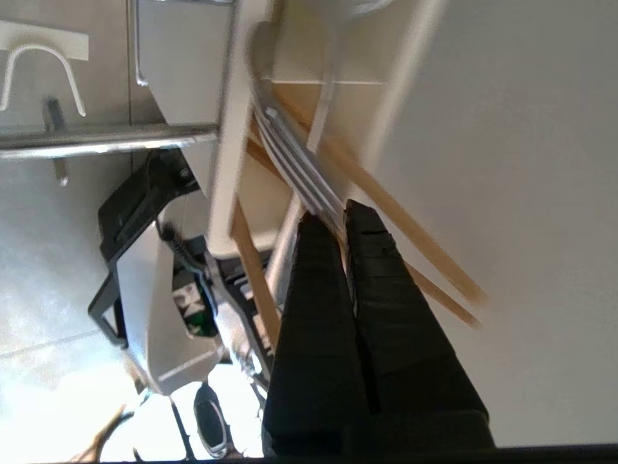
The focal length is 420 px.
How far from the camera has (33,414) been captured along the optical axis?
1.178 meters

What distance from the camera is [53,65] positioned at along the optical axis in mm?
597

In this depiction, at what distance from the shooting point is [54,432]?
1286 millimetres

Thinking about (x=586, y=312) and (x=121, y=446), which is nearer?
(x=586, y=312)

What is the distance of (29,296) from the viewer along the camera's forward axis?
2.963 ft

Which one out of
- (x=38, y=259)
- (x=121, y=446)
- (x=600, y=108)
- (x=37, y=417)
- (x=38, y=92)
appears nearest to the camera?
(x=600, y=108)

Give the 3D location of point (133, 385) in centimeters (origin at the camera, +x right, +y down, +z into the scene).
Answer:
(-57.6, 50.2, 133.7)

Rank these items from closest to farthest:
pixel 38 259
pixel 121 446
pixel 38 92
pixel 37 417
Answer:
1. pixel 38 92
2. pixel 38 259
3. pixel 37 417
4. pixel 121 446

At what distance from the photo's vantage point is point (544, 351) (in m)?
0.173

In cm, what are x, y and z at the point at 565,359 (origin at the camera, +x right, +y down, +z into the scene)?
(10.3, 5.1, 16.6)

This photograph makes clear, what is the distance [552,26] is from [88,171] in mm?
815

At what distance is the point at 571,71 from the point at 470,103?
4.1 cm

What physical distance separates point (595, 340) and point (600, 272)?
0.027m

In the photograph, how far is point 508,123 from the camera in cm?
16.8

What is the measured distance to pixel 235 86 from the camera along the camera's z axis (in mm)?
145

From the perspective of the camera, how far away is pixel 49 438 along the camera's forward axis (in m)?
1.294

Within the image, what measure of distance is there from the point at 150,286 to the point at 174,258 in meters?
0.061

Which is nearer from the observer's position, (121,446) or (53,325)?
(53,325)

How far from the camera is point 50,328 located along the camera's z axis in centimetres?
99.5

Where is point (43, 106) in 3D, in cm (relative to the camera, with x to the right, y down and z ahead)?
(-40.9, -19.2, 63.1)

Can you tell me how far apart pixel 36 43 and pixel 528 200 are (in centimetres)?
66.3

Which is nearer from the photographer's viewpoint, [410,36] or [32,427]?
[410,36]

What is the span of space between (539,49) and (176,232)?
570mm
